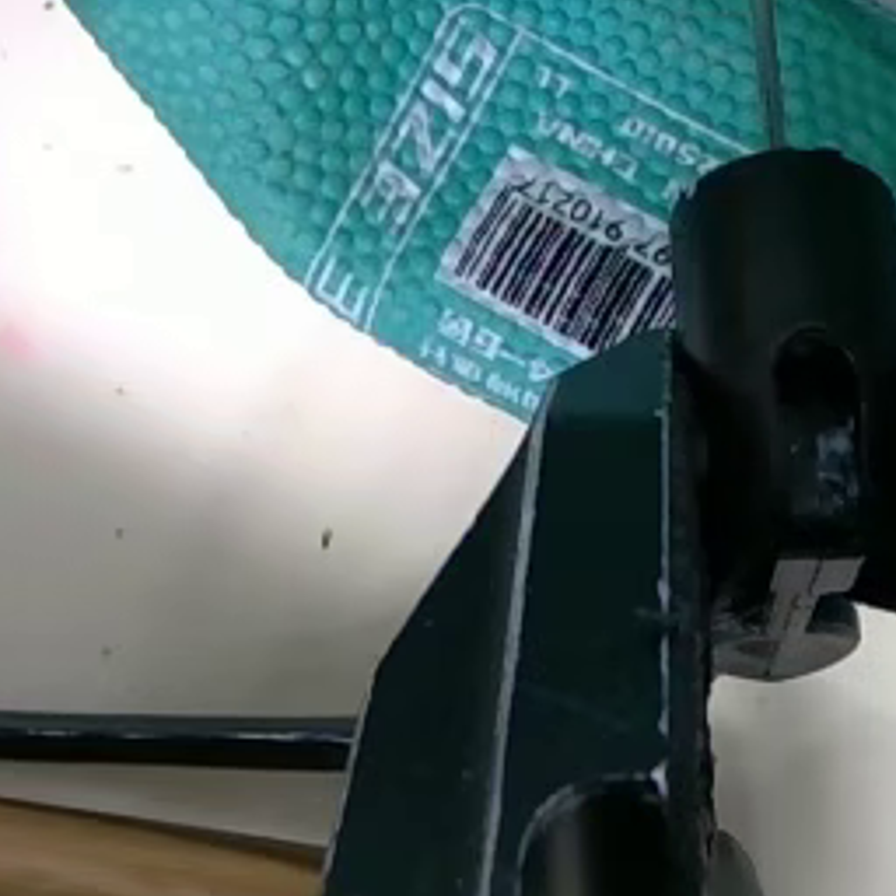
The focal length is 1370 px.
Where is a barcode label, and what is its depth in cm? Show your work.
Pixel: (554, 253)
Edge pixels: (537, 328), (604, 194)
Size in the image = sqrt((604 - 537)^2 + (328 - 194)^2) = 150 px
Actual size ≈ 1.5 cm
Depth = focal length * actual size / size in the image = 1370 * 1.5 / 150 = 13.7 cm
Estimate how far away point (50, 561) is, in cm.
23.2
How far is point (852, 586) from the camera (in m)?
0.092
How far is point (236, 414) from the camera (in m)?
0.226
